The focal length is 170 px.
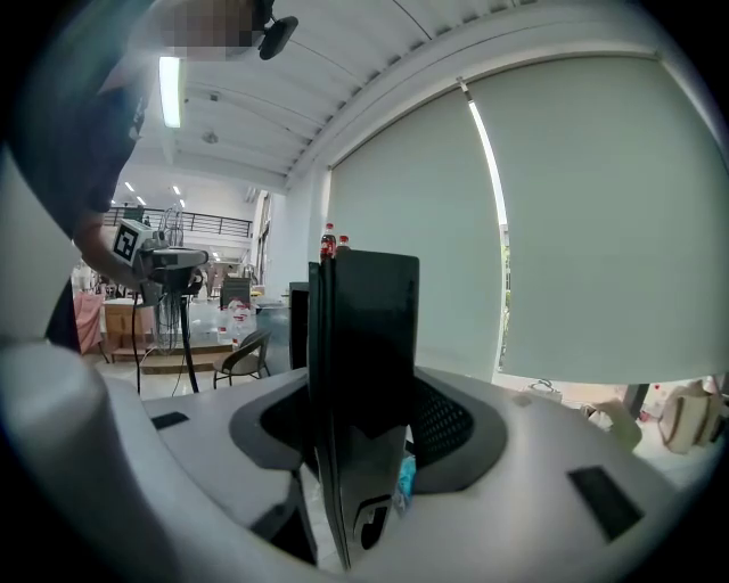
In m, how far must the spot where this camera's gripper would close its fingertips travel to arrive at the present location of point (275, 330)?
1.846

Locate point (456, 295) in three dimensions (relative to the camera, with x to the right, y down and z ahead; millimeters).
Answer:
(506, 57, 919)

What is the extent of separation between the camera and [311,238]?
1.900m

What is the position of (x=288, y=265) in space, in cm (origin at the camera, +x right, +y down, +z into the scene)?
(-112.8, -28.1, 233.3)

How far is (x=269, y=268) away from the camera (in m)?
3.357

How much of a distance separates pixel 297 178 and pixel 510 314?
307.0 cm

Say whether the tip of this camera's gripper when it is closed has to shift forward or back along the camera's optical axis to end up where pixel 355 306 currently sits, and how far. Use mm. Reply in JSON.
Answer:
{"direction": "back", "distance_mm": 32}

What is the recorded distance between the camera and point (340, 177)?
72.34 inches

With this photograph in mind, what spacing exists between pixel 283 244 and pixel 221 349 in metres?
1.833

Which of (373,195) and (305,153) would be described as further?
(305,153)

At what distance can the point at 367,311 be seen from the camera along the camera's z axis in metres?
0.075

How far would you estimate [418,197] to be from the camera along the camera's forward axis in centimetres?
109.5

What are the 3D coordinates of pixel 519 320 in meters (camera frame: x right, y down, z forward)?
(0.738, 0.170, 0.664)

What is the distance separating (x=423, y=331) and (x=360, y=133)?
76.92 inches

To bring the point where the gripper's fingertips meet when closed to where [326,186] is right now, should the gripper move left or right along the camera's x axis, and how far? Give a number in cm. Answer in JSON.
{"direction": "left", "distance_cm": 51.9}

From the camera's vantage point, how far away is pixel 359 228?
61.24 inches

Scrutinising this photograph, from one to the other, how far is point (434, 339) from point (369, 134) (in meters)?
1.950

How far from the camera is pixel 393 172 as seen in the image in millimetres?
1258

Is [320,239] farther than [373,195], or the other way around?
[320,239]

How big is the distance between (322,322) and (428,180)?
1.280 m

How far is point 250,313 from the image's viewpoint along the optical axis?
6.831 feet

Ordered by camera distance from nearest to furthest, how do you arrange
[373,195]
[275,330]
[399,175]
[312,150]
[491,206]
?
[491,206] → [399,175] → [373,195] → [275,330] → [312,150]

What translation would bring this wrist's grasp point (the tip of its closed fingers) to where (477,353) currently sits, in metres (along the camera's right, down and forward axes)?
(0.606, 0.318, 0.701)

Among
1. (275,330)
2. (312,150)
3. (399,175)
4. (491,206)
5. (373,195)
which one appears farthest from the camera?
(312,150)

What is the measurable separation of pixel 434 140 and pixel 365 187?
74.4 cm

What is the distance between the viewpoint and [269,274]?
333.4 centimetres

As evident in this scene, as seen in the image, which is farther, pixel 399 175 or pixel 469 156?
pixel 399 175
